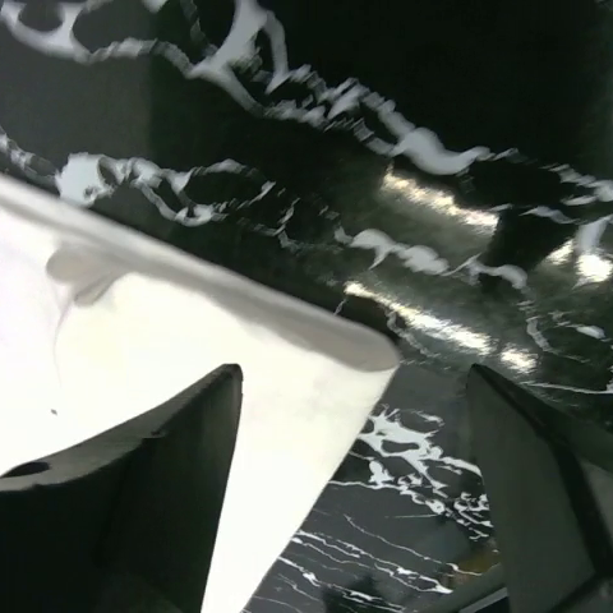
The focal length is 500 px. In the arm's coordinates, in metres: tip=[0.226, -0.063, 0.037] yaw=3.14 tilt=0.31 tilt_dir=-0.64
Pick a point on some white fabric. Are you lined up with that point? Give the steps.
White fabric: pixel (49, 369)
Where the gripper would land: (375, 315)
Gap right in the picture ≈ -0.160 m
Gap up in the picture ≈ -0.062 m
Picture right, in the arm's axes = (cos(yaw), sin(yaw)) = (cos(3.14), sin(3.14)) = (-1.000, 0.002)
Picture up, in the arm's axes = (-sin(yaw), cos(yaw)) = (-0.002, -1.000)
Move = gap right × picture right + gap up × picture up = -0.160 × (-1.000, 0.002) + (-0.062) × (-0.002, -1.000) = (0.160, 0.062) m
Target = tip + move = (0.226, -0.063) + (0.160, 0.062) = (0.386, -0.001) m
Length of the move = √(0.160² + 0.062²) = 0.172 m
Lined up (within 0.02 m)? 0.172 ≥ 0.02, so no
